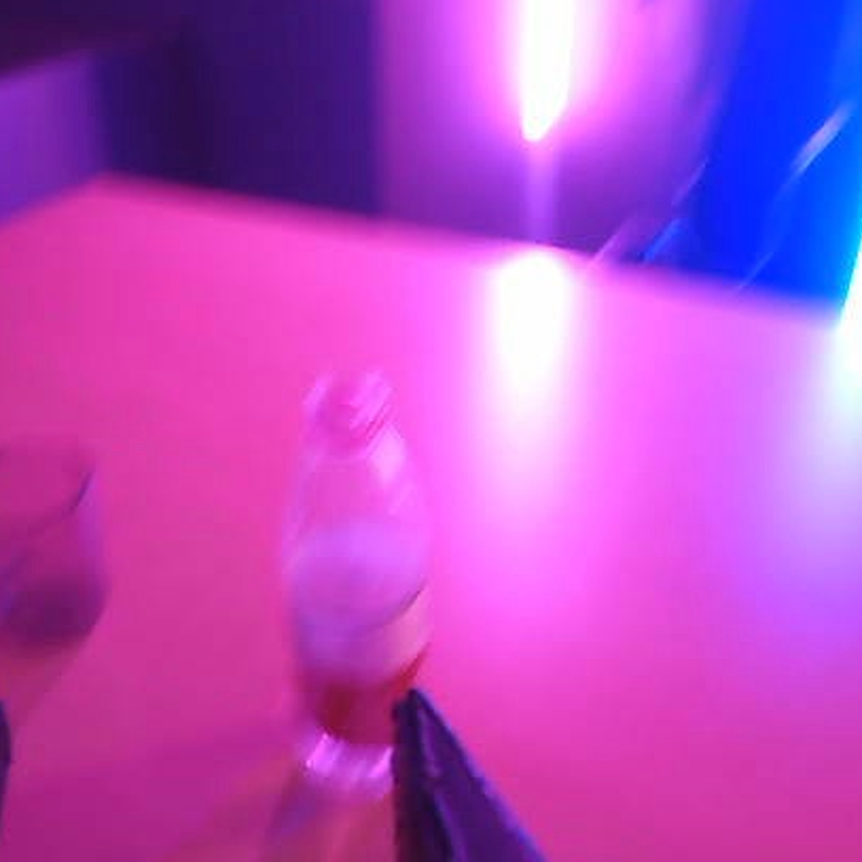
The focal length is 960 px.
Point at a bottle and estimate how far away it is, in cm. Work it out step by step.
Location: (354, 543)
Edge pixels: (286, 583), (426, 583)
Size in pixels = 426 - 286 = 140 px
True size ~ 6.2 cm
Distance from the camera = focal length * true size / size in pixels = 960 * 6.2 / 140 = 42.5 cm
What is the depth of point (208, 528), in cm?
68.8
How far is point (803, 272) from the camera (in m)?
1.45
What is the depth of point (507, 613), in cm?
60.4
